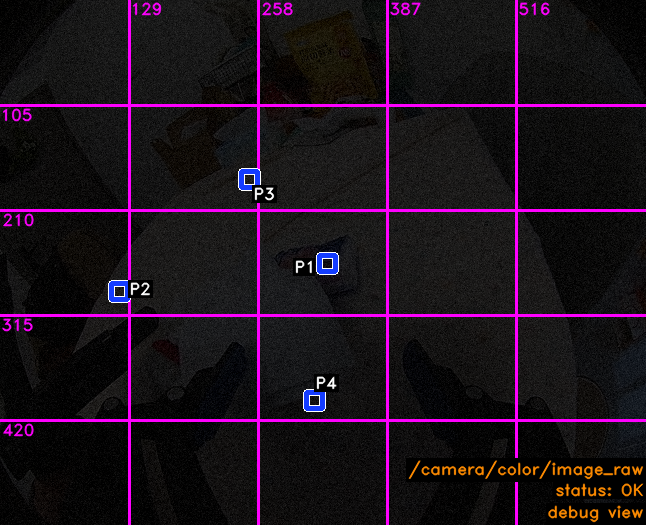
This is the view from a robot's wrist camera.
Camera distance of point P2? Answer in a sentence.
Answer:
I'd estimate 33.5 cm.
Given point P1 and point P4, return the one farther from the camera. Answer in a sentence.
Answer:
I think point P1.
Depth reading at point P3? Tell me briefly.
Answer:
Maybe 39.4 cm.
